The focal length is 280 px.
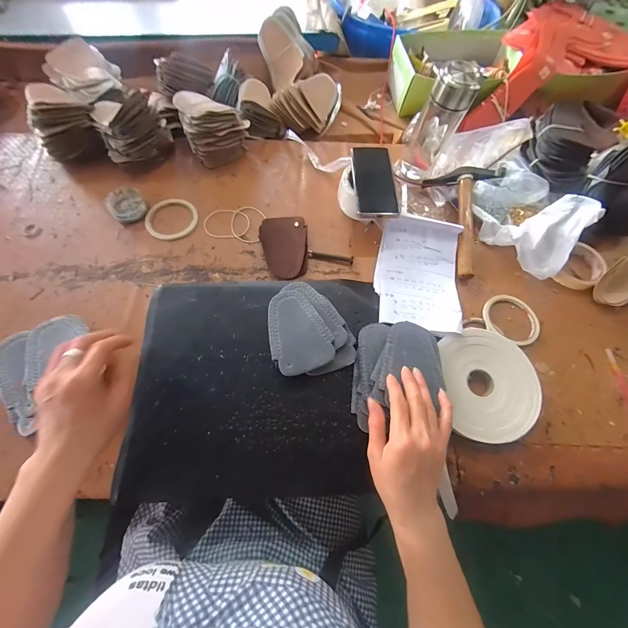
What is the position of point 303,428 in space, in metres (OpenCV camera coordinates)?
(-0.015, 0.159, 0.395)

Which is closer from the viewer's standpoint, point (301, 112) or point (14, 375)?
point (14, 375)

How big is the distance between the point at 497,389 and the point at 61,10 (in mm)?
1477

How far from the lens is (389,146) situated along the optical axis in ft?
2.131

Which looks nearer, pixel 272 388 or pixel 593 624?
pixel 272 388

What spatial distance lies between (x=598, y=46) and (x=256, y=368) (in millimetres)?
1110

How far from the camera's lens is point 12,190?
1.840 ft

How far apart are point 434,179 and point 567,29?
525 millimetres

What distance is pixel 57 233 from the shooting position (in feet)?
1.726

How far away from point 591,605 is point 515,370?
1.099 m

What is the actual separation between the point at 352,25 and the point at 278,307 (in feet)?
2.641

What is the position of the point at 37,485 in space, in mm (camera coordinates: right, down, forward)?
(-260, 162, 268)

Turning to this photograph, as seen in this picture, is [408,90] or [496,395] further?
[408,90]

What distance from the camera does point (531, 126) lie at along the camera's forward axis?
586mm

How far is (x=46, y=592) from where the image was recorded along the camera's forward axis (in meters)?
0.287

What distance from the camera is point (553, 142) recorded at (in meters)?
0.526

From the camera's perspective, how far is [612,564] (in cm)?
89.7

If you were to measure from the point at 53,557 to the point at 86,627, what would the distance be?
0.115 metres

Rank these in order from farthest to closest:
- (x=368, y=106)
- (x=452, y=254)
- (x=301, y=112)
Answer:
1. (x=368, y=106)
2. (x=301, y=112)
3. (x=452, y=254)

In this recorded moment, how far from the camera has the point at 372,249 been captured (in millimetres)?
534

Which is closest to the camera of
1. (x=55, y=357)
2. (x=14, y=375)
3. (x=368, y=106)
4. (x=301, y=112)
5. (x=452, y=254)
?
(x=55, y=357)

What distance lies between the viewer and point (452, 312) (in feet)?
1.523

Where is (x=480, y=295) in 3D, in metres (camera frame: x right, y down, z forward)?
(0.295, -0.033, 0.505)
